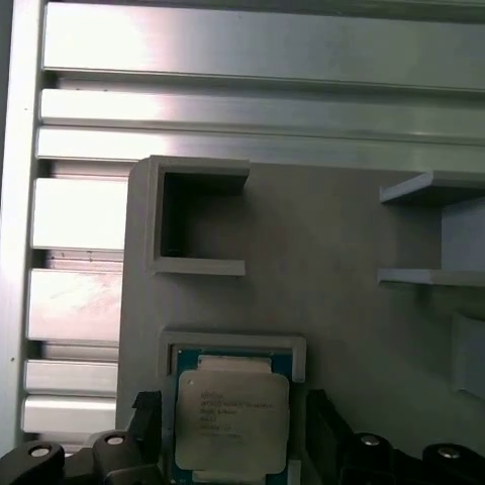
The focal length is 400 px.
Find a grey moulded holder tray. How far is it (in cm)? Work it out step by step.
Pixel: (481, 206)
Endpoints: (452, 285), (455, 172)
Span in the image = √((455 - 452)² + (285 - 172)²) = 113 px
True span ≈ 3.8 cm
Distance = focal length × true span / span in the image = 400 × 3.8 / 113 = 13.5 cm
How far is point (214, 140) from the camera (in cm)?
17.9
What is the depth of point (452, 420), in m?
0.17
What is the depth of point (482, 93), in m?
0.18
